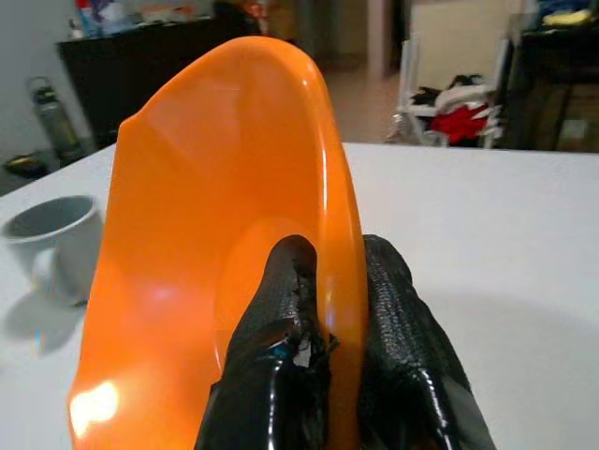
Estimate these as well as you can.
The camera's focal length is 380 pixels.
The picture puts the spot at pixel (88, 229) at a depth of 0.334 m.
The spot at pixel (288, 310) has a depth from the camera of 0.063 m.
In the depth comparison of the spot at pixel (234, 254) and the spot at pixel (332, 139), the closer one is the spot at pixel (332, 139).
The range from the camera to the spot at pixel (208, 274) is 0.185 m.
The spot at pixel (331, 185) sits 0.069 m from the camera.
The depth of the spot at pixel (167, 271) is 0.189 m.
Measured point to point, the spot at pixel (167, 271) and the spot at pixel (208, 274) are 0.022 m apart.
